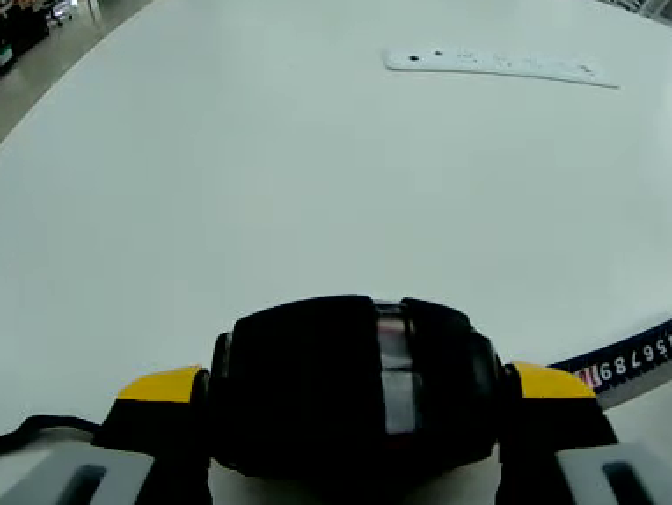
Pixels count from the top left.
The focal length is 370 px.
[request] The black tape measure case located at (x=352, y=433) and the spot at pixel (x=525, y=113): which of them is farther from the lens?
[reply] Of the black tape measure case located at (x=352, y=433) and the spot at pixel (x=525, y=113), the more distant from the viewpoint is the spot at pixel (x=525, y=113).
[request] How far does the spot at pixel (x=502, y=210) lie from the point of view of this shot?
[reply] The camera's distance to the spot at pixel (x=502, y=210) comes out to 21 cm.
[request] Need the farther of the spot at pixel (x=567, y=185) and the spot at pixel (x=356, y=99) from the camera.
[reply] Between the spot at pixel (x=567, y=185) and the spot at pixel (x=356, y=99), the more distant from the lens is the spot at pixel (x=356, y=99).
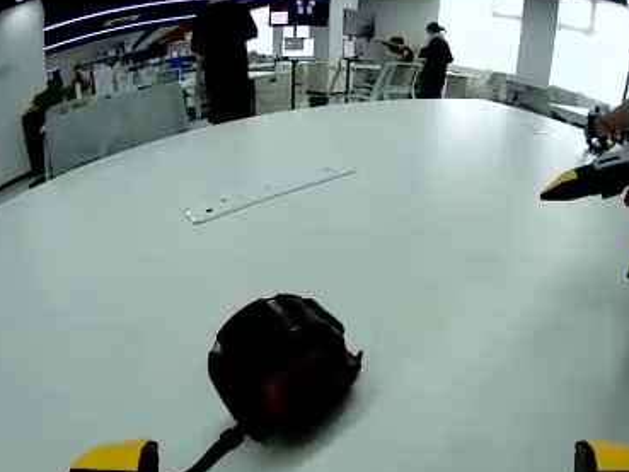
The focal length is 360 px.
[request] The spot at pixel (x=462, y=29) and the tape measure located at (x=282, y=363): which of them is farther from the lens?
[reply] Of the spot at pixel (x=462, y=29) and the tape measure located at (x=282, y=363), the more distant from the viewpoint is the spot at pixel (x=462, y=29).
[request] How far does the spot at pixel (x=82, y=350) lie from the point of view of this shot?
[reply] The camera's distance to the spot at pixel (x=82, y=350) comes out to 27 cm.
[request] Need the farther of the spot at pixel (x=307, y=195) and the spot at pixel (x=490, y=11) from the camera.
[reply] Between the spot at pixel (x=307, y=195) and the spot at pixel (x=490, y=11), the more distant from the lens is the spot at pixel (x=490, y=11).
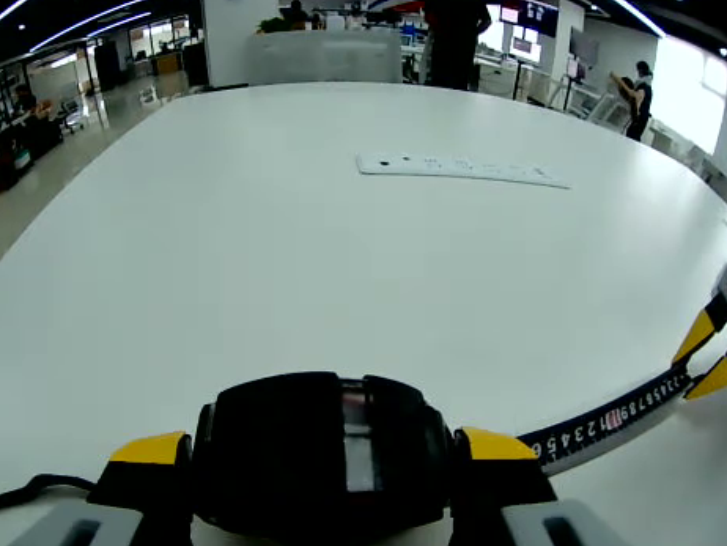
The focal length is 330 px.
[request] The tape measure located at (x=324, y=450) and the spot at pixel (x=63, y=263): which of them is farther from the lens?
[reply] Of the tape measure located at (x=324, y=450) and the spot at pixel (x=63, y=263), the more distant from the viewpoint is the spot at pixel (x=63, y=263).
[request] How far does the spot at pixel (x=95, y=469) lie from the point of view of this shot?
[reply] The camera's distance to the spot at pixel (x=95, y=469) comes out to 11 cm.
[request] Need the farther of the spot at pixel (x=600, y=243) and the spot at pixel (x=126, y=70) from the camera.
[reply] Between the spot at pixel (x=600, y=243) and the spot at pixel (x=126, y=70), the more distant from the lens is the spot at pixel (x=126, y=70).
